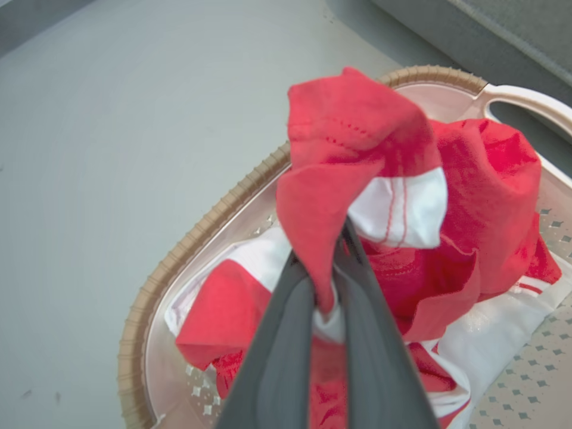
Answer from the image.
Q1. How far from the camera would you say the spot at (428, 96) is?
Options: 20 cm | 11 cm
A1. 20 cm

Q2. Please report the distance between the lens and the spot at (537, 87).
Options: 7 cm | 26 cm | 48 cm | 14 cm
A2. 26 cm

Q3. Depth reading at the spot at (204, 123)?
Options: 35 cm | 21 cm | 12 cm | 7 cm
A3. 35 cm

Q4. How far is the spot at (159, 398) from me, looking through this camera?
Options: 14 cm | 23 cm
A4. 14 cm

Q5. How far away from the viewer does the spot at (114, 313) sit?
Options: 5 cm | 29 cm | 16 cm | 8 cm
A5. 29 cm

Q6. Find the depth of the spot at (208, 155).
Options: 60 cm | 34 cm
A6. 34 cm

Q7. Work out how far the spot at (161, 167) is from the camera's viewpoint.
Options: 33 cm | 65 cm | 9 cm | 17 cm
A7. 33 cm

